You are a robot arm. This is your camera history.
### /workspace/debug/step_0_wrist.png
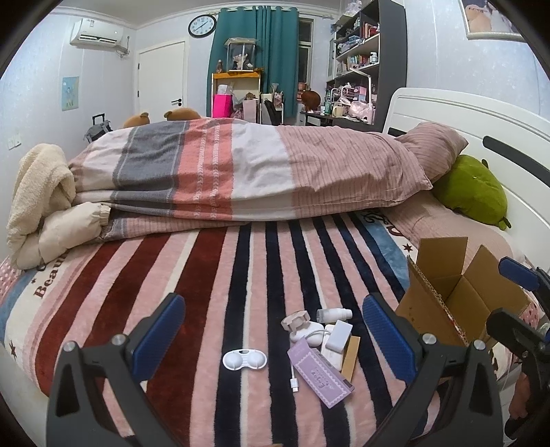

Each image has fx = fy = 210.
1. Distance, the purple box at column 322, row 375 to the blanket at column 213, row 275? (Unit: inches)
11.1
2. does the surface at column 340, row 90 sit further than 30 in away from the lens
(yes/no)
Yes
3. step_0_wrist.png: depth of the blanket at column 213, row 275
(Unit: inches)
16.1
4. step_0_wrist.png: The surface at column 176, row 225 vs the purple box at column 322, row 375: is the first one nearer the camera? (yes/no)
No
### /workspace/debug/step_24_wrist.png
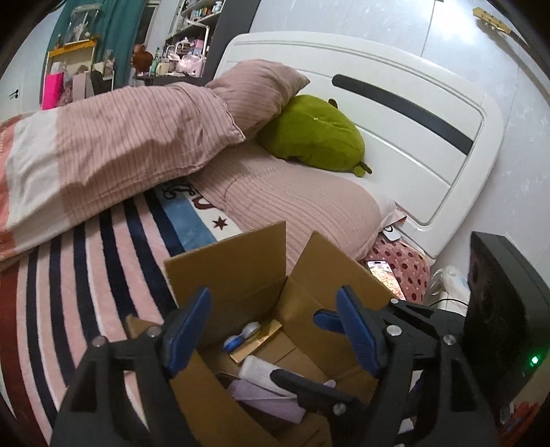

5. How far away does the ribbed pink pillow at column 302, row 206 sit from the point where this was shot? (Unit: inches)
16.2
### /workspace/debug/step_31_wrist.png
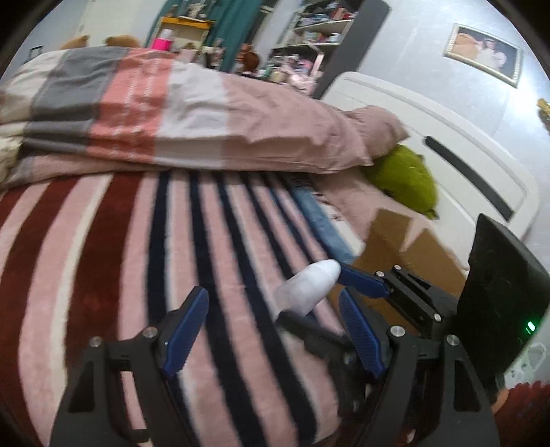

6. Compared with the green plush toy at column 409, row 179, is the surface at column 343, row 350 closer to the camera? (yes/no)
Yes
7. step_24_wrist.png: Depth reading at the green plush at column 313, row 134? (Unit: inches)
20.7
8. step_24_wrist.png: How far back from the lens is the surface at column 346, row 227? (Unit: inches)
15.6
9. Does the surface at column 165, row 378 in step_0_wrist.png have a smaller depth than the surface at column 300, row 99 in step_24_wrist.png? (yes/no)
Yes
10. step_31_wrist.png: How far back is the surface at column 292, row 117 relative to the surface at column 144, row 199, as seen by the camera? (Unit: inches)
7.2
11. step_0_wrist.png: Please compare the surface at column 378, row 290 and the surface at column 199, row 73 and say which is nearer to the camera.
surface at column 378, row 290
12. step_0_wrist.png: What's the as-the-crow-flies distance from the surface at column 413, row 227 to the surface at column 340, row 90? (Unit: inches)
77.6
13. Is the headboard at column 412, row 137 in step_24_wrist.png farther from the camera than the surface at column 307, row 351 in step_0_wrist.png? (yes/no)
Yes
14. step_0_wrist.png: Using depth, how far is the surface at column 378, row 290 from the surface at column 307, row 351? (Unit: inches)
9.0
